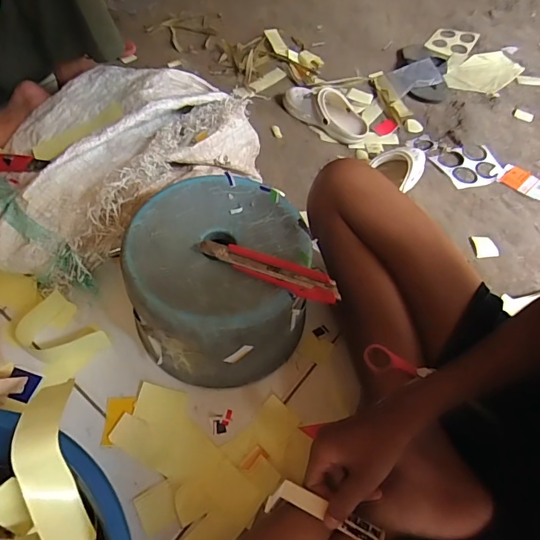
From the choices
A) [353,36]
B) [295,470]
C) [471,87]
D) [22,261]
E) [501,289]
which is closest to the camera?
[295,470]

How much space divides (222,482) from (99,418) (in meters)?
0.18

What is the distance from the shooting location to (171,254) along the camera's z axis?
505 millimetres

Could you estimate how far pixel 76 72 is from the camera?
2.534 ft

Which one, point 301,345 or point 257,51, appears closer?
point 301,345

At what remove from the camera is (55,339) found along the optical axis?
0.61 m

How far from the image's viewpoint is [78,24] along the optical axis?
68.1cm

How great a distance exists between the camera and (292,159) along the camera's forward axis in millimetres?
1007

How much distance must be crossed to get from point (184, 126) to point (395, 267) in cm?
42.2

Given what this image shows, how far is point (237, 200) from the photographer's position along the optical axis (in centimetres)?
55.3

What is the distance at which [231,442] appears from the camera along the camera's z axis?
1.800 ft

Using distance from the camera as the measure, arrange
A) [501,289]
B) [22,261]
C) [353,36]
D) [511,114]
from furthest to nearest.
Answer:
[353,36] → [511,114] → [501,289] → [22,261]

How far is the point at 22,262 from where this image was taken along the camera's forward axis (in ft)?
1.99

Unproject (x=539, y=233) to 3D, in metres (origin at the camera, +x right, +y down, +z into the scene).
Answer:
(0.555, -0.075, 0.889)

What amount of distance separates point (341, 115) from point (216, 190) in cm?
64.6

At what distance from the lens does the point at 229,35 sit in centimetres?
140.8

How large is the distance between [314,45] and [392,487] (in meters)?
1.25

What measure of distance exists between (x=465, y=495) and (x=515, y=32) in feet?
4.68

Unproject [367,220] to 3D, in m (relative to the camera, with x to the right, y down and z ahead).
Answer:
(0.135, -0.069, 0.599)

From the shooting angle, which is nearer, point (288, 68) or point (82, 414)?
point (82, 414)

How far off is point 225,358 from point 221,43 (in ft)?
3.59

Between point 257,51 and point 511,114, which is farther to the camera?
point 257,51

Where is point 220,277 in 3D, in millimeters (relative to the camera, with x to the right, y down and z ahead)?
(-56, 8, 491)
